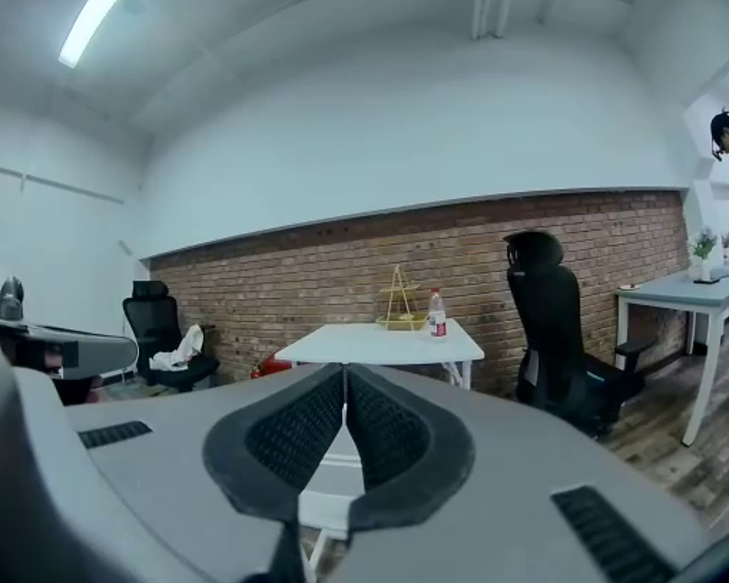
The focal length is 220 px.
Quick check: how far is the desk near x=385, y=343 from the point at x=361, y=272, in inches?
21.8 in
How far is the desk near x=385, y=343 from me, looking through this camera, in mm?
939 mm
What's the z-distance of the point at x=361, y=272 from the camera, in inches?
53.7 in
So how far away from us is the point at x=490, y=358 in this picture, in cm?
124.4 cm
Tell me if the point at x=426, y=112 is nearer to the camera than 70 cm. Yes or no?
no
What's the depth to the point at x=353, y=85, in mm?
1112 mm
